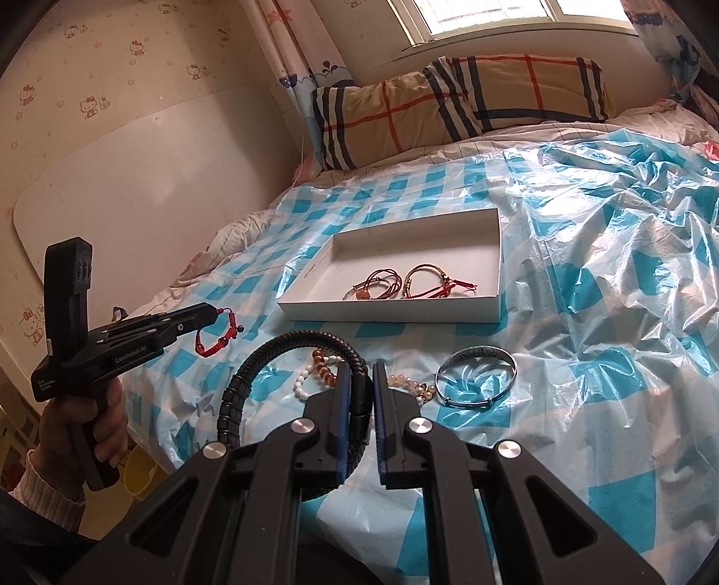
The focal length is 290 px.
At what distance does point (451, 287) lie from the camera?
0.317 m

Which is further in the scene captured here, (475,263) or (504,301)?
(475,263)

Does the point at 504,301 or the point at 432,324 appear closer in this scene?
the point at 504,301

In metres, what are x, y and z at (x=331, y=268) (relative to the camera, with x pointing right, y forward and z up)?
(-0.048, 0.481, 0.040)

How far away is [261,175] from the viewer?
117.3 cm

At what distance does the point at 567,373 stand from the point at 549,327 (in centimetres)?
5.6

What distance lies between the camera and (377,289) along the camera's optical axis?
381mm

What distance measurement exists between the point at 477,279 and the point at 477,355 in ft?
0.369

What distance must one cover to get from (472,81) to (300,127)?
872 millimetres

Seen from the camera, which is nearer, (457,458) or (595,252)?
(457,458)

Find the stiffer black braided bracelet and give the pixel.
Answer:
[285, 362]

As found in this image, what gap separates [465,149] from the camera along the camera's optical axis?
0.756m

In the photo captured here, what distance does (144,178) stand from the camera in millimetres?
719

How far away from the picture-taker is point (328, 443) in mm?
74

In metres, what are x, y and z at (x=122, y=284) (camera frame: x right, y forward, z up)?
(-0.741, 0.662, 0.032)

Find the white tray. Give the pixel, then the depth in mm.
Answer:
[387, 312], 308 mm

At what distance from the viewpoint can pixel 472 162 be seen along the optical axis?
670 millimetres

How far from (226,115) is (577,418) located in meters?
1.430

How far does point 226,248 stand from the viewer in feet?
2.581
